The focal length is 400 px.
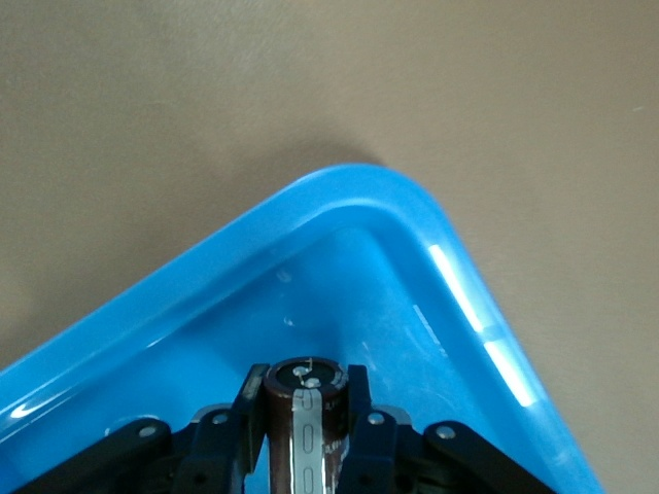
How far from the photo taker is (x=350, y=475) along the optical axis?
0.087 metres

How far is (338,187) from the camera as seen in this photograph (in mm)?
130

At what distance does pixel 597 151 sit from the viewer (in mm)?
162

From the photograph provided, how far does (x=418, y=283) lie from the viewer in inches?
6.31

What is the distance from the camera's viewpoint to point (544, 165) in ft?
0.532

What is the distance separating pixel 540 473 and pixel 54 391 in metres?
0.192

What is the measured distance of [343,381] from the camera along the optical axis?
135 millimetres

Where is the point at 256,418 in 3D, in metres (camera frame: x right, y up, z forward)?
(-0.025, -0.056, 0.133)

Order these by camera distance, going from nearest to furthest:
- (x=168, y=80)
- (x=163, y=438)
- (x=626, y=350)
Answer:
(x=163, y=438) < (x=168, y=80) < (x=626, y=350)

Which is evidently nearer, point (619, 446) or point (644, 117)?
point (644, 117)

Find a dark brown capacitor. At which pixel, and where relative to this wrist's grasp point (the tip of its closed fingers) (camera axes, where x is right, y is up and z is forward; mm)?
(305, 431), offset (2, 5, -39)

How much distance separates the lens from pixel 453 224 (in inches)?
6.53

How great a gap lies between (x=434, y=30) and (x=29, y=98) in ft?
0.517

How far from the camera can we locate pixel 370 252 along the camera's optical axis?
0.164 meters

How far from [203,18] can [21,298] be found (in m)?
0.137

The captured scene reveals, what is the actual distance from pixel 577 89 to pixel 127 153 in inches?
7.10

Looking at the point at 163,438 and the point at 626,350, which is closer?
the point at 163,438

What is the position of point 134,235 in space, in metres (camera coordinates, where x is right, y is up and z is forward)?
(-0.081, 0.007, 0.163)
